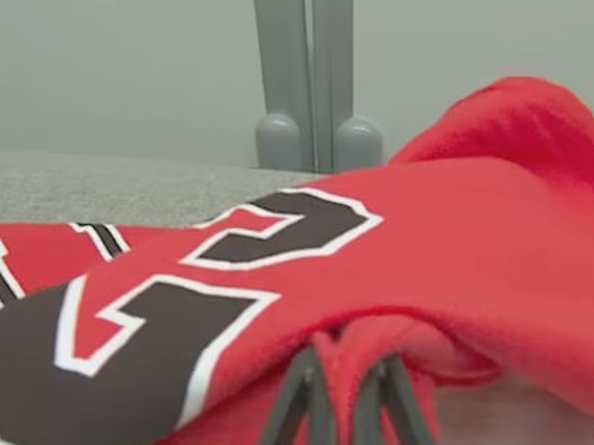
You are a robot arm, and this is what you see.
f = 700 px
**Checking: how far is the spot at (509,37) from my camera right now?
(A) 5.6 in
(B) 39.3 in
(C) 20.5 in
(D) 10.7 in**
(C)

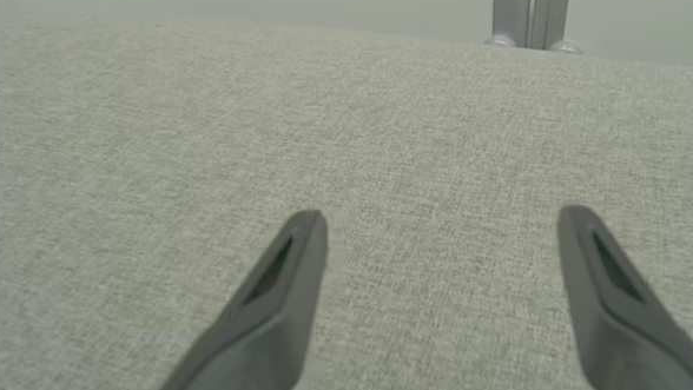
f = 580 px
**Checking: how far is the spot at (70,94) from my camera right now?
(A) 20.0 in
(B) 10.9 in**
(B)

